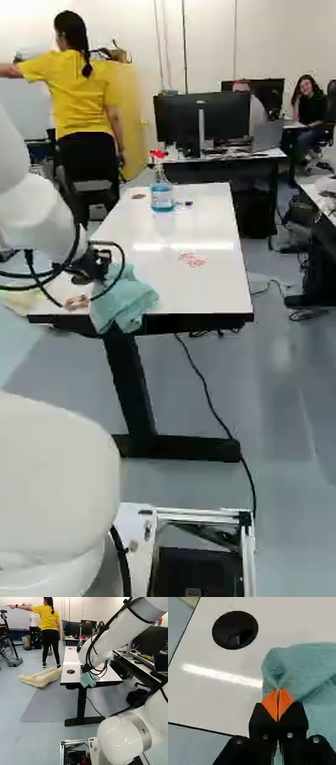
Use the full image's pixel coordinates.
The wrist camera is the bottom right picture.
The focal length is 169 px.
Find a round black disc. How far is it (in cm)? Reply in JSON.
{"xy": [234, 630], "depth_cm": 32.5}
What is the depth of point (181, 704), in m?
0.273
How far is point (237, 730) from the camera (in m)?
0.258
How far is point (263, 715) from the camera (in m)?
0.134
